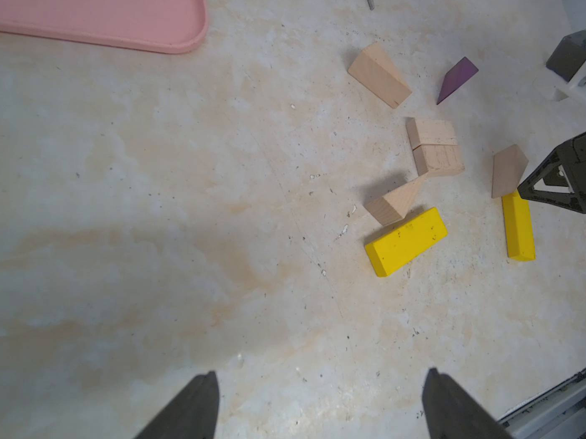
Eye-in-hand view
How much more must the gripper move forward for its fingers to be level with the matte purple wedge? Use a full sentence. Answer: The axial distance from the jaws to the matte purple wedge is 30 centimetres.
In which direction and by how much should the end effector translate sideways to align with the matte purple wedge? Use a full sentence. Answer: The side offset from the fingertips to the matte purple wedge works out to 17 centimetres right.
